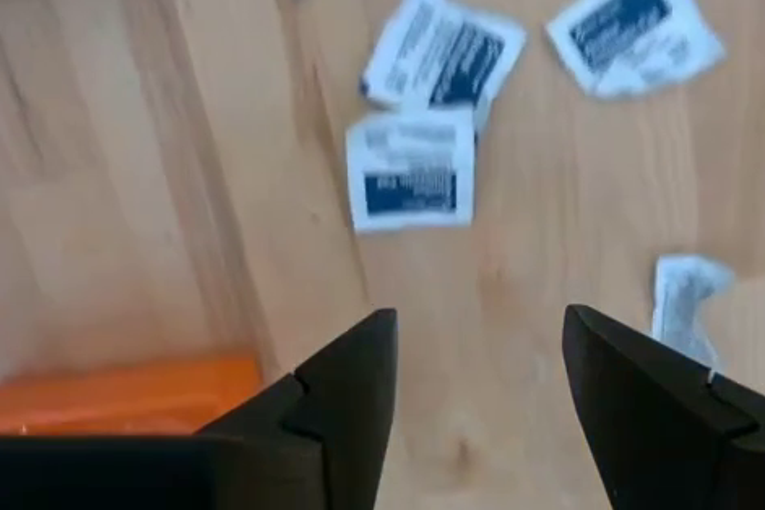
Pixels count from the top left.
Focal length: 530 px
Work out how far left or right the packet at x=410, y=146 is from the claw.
left by 0.017 m
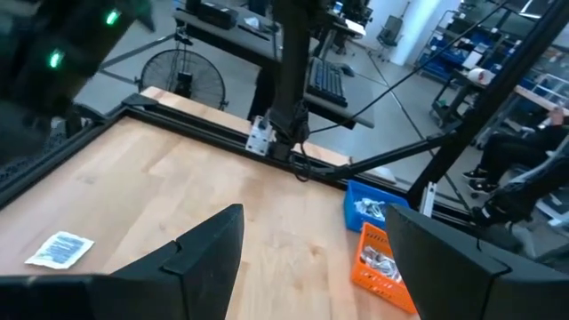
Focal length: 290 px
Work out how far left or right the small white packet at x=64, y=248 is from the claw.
left by 0.300 m
